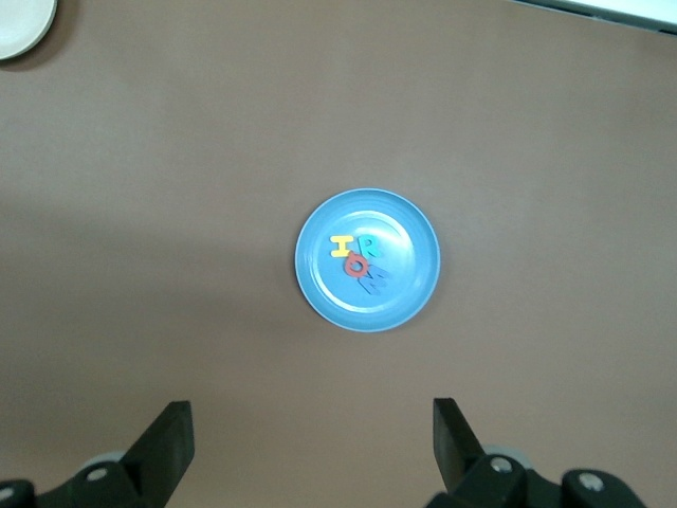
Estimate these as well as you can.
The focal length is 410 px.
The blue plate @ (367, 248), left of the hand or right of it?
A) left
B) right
B)
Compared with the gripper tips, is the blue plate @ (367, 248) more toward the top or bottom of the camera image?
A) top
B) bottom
A)
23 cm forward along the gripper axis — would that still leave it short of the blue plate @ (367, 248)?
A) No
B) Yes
B)
